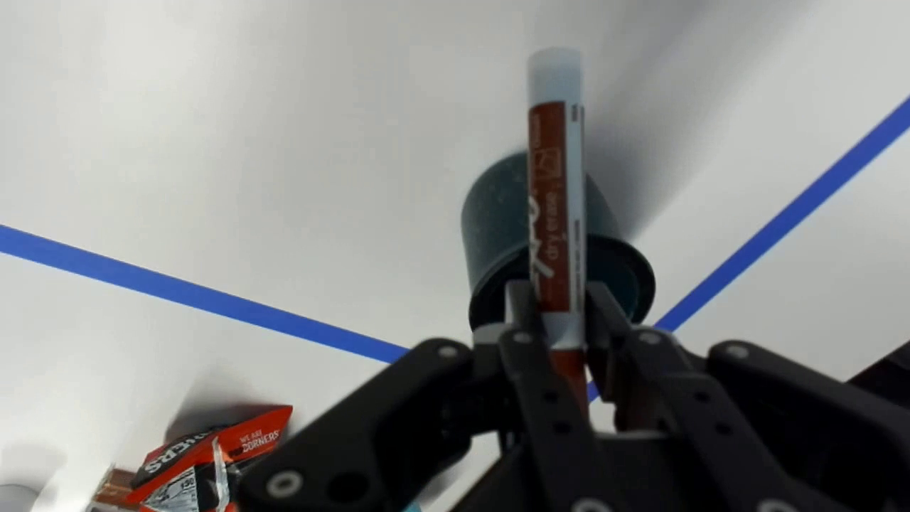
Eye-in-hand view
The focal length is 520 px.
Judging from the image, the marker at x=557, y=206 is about 0.094 metres long.
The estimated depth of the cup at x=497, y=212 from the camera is 0.309 metres.
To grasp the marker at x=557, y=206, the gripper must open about 0.017 metres.
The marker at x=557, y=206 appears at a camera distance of 0.155 metres.
